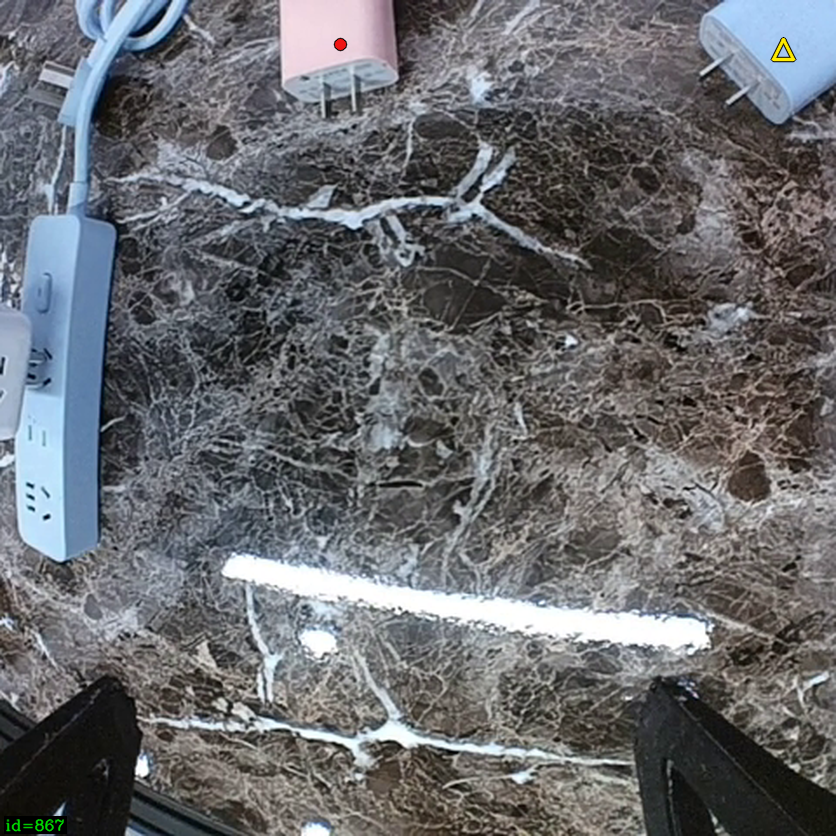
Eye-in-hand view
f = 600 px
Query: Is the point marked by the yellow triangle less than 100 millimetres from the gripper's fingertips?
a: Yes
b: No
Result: b: No
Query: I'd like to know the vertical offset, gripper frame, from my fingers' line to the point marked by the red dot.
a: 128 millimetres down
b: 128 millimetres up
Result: b: 128 millimetres up
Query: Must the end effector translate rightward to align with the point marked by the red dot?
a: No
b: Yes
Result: a: No
